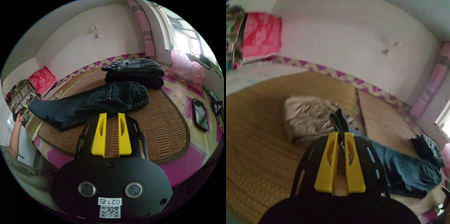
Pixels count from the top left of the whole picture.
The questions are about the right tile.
What's the depth of the blue jeans at 403,166 in this frame in cm? Return JSON. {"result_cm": 50.2}
How far is the point at 371,58 from where the picture was taken in cm? Return JSON. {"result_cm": 184.3}
How far away from the viewer does the folded beige garment at 307,118 sit in cm? Return JSON. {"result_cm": 54.2}
